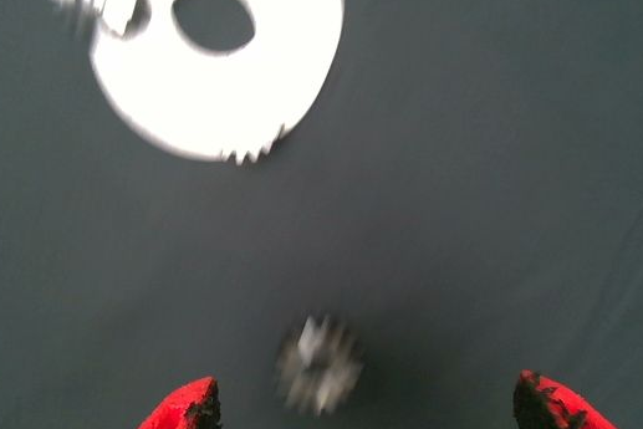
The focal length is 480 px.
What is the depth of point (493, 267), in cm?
30.3
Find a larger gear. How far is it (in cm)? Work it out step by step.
Pixel: (320, 364)
Edges: (296, 409), (340, 322)
Apparent size = √((340 − 296)² + (409 − 322)²) = 97 px
True size ≈ 6.0 cm
Depth = focal length × true size ÷ apparent size = 480 × 6.0 ÷ 97 = 29.7 cm
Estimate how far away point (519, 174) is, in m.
0.30
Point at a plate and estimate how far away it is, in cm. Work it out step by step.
Pixel: (210, 96)
Edges: (93, 67), (330, 67)
Apparent size = 330 − 93 = 237 px
True size ≈ 13.1 cm
Depth = focal length × true size ÷ apparent size = 480 × 13.1 ÷ 237 = 26.5 cm
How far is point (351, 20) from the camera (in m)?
0.27
